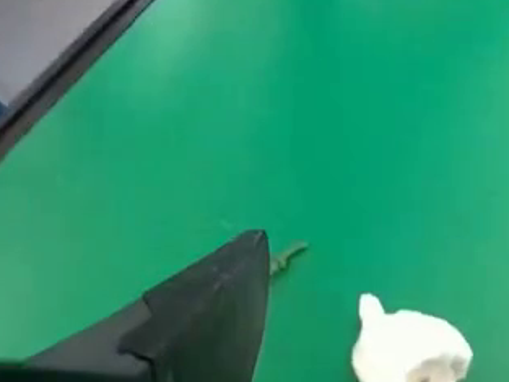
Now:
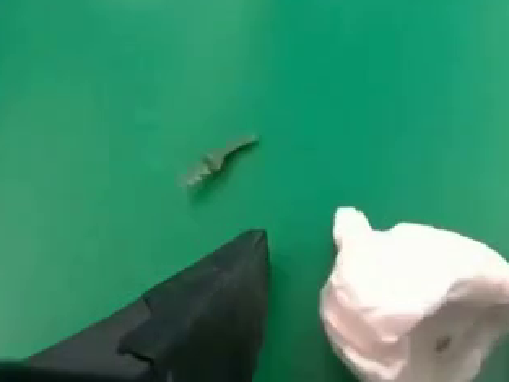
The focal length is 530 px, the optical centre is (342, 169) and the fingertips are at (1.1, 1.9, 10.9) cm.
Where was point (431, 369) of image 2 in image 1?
out of view
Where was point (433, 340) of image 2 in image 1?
[418, 379]
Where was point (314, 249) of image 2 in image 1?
[347, 324]
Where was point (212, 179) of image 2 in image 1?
[278, 273]
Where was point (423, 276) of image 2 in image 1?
[413, 342]
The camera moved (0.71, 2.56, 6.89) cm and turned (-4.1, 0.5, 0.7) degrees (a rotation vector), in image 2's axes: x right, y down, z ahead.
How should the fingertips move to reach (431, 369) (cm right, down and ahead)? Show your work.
Same point in image 1: out of view, so can't triangulate
Depth ~ 9.7 cm
Right of the camera = (x - centre x) * depth / focal length = (431 - 342) * 9.7 / 530 = 1.6 cm
Down from the camera = (y - centre y) * depth / focal length = (369 - 169) * 9.7 / 530 = 3.7 cm
Offset = (right, down, depth) - fingertips = (1.6, 3.7, 9.7) - (1.1, 1.9, 10.9) = (0.5, 1.8, -1.2) cm
Is that point where the fingertips would close? maybe
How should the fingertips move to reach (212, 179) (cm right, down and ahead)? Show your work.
Same point in image 1: (278, 273)
Lens distortion: small
Corrected for the turn = (278, 273) rotated by (4.1, -0.5, -0.7) degrees = (275, 235)
Disparity in x = 275 - 212 = 63 px
Pixels from centre = 275 - 342 = -67 px
Depth = (focal length * move right - pixels from centre * move ahead) / disparity = (530 * 0.71 - (-67) * 6.89) / 63 = (376.3 - (-461.63)) / 63 = 837.93 / 63 = 13.3 cm
Right of the camera = (x - centre x) * depth / focal length = (212 - 342) * 13.3 / 530 = -3.3 cm
Down from the camera = (y - centre y) * depth / focal length = (179 - 169) * 13.3 / 530 = 0.3 cm
Offset = (right, down, depth) - fingertips = (-3.3, 0.3, 13.3) - (1.1, 1.9, 10.9) = (-4.4, -1.6, 2.4) cm
Is that point where the fingertips would close? no
